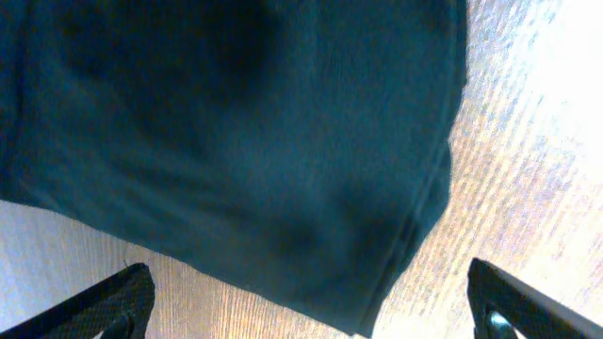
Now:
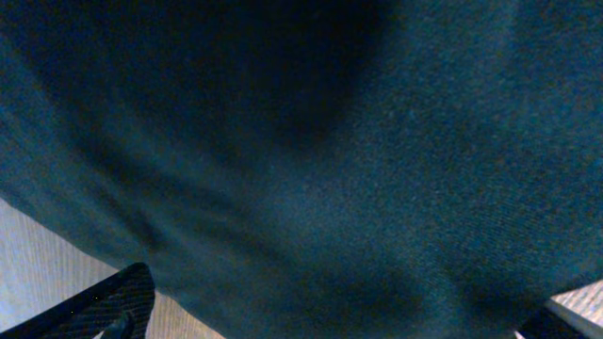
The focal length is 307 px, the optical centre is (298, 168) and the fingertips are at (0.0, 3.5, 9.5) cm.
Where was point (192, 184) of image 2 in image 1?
[186, 176]
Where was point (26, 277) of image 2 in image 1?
[62, 267]
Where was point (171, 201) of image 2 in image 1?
[176, 191]
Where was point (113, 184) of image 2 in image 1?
[136, 185]
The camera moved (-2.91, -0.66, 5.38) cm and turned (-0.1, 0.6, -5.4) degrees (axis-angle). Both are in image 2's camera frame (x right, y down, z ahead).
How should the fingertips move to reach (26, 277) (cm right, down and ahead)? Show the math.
Same point in image 1: (62, 267)
Lens distortion: small
Without the rotation = (62, 267) rotated by (0.1, -0.6, 5.4) degrees = (49, 244)
Parallax in y = 244 - 277 = -33 px
Pixels from centre = 244 - 168 = 76 px
Depth = (focal length · move down - pixels from centre · move ahead) / parallax = (307 · (-0.66) - 76 · 5.38) / (-33) = (-202.62 - 408.88) / (-33) = -611.5 / (-33) = 18.5 cm
Right of the camera ≈ -16.6 cm
Down from the camera ≈ 6.7 cm
Offset = (right, down, depth) - fingertips = (-16.6, 6.7, 18.5) - (0.0, 3.5, 9.5) = (-16.6, 3.2, 9.0) cm
Between the fingers? no
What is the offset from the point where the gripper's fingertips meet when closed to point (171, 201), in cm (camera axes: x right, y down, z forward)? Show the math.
Same point in image 1: (176, 191)
Lens distortion: small
Without the rotation = (176, 191) rotated by (0.1, -0.6, 5.4) degrees = (171, 179)
Parallax in y = 179 - 201 = -22 px
Pixels from centre = 179 - 168 = 11 px
Depth = (focal length · move down - pixels from centre · move ahead) / parallax = (307 · (-0.66) - 11 · 5.38) / (-22) = (-202.62 - 59.18) / (-22) = -261.8 / (-22) = 11.9 cm
Right of the camera = (x - centre x) · depth / focal length = (171 - 298) · 11.9 / 307 = -4.9 cm
Down from the camera = (y - centre y) · depth / focal length = (201 - 168) · 11.9 / 307 = 1.3 cm
Offset = (right, down, depth) - fingertips = (-4.9, 1.3, 11.9) - (0.0, 3.5, 9.5) = (-4.9, -2.2, 2.4) cm
Between the fingers? no
